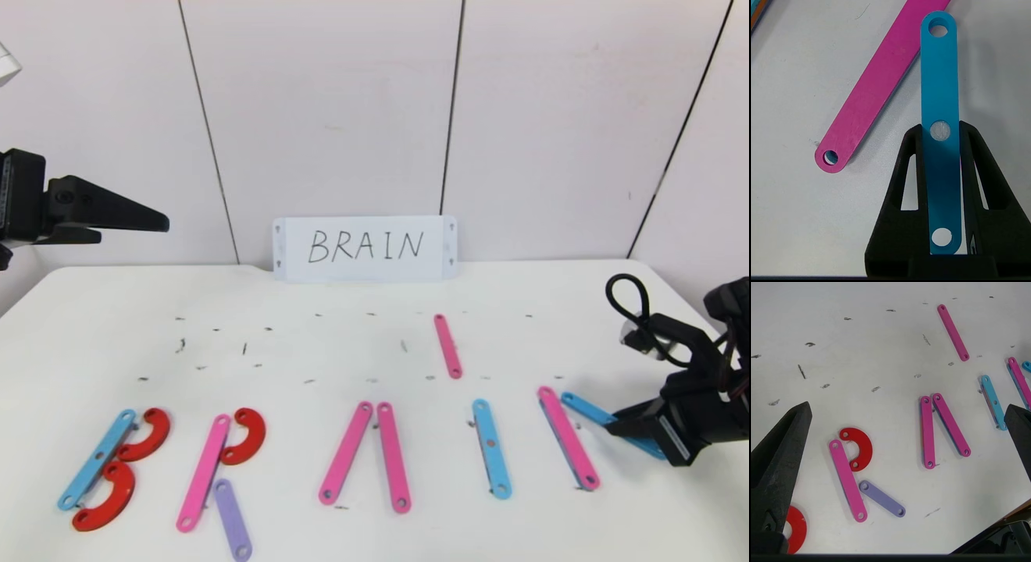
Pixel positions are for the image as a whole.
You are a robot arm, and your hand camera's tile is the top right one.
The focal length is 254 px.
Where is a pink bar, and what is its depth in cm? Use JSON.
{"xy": [871, 89], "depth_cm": 14.6}
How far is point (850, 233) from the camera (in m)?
0.17
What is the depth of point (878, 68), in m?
0.14
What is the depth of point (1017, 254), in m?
0.07
